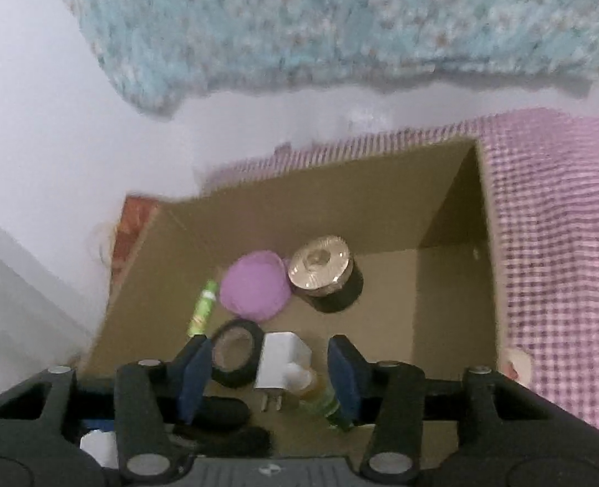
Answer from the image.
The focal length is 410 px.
Relative to the pink checked cloth @ (590, 256), how far back does the surface at (273, 298) sit in centimeters? Number only.
11.7
Relative to the surface at (496, 193), how far back does the surface at (367, 47) sit in centimeters? Number only.
45.1
Relative to the surface at (532, 411), how far back does the surface at (512, 193) sit in centimeters? Number only.
28.0
Relative to the surface at (412, 171), how far back does the surface at (219, 98) sit in centimeters? Number only.
76.4
Now find how far the pink checked cloth @ (590, 256) is from the surface at (496, 193). (Unit: centimeters) Number only.
11.4
need distance the surface at (512, 193) to the surface at (412, 171)
(Unit: centimeters) Number only.
12.4
